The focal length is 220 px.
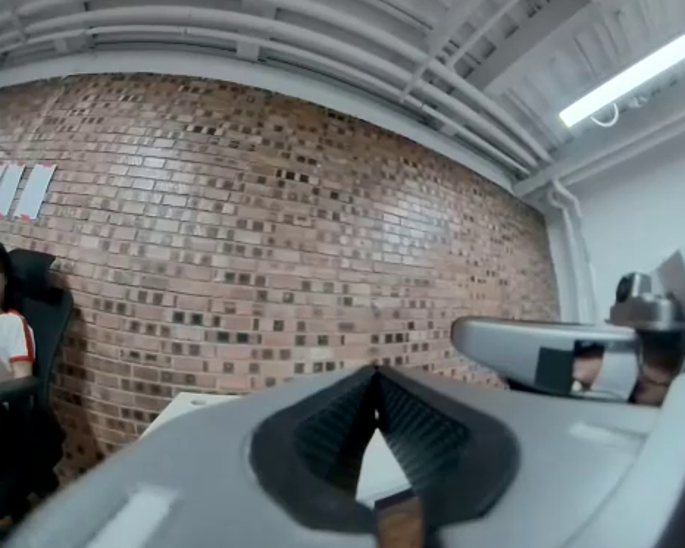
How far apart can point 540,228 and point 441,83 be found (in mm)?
1901

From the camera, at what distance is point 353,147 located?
1.105 metres

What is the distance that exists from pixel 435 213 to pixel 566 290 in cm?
207.3

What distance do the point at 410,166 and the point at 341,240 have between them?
71.8cm

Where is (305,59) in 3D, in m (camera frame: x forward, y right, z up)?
(1.116, -0.291, 1.458)

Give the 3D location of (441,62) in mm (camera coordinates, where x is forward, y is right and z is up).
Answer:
(945, 601, 1330)

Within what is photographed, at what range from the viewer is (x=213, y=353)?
73.6cm

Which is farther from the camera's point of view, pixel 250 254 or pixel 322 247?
pixel 322 247

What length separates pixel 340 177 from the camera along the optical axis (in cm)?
104.4

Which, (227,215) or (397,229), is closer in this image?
(227,215)

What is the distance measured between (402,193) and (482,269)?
77.0 cm

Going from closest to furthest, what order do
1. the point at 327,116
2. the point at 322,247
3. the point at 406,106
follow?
the point at 322,247 → the point at 327,116 → the point at 406,106

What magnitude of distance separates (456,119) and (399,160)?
698 millimetres

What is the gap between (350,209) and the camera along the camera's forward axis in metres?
1.035

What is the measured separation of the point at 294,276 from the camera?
891 millimetres

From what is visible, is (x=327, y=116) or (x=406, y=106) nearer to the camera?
(x=327, y=116)

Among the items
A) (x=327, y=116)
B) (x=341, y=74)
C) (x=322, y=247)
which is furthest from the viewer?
(x=341, y=74)

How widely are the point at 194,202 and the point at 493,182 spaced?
7.193 feet

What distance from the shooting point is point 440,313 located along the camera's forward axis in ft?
3.689

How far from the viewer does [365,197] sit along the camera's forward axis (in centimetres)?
107.7

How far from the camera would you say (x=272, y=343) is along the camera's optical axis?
0.819 metres

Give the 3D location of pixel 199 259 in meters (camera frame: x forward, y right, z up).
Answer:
(0.767, -0.545, 0.049)

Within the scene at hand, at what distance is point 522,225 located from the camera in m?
1.702
